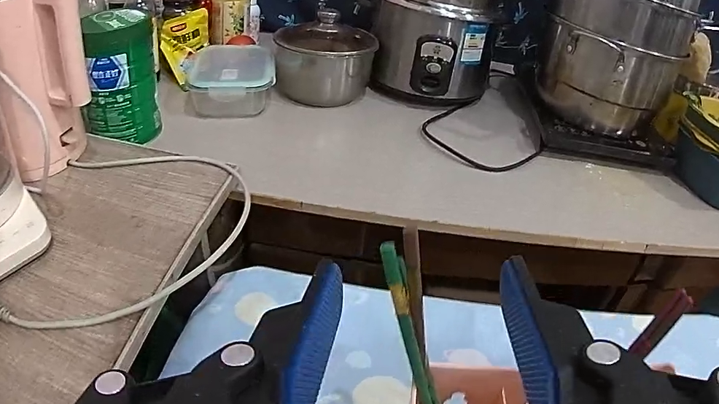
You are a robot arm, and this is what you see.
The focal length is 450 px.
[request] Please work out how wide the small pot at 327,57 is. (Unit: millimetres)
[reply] 170 mm
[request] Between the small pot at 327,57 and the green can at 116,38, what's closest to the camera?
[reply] the green can
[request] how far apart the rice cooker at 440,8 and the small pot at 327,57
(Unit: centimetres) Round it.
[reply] 21 cm
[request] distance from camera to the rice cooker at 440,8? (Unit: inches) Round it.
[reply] 29 in
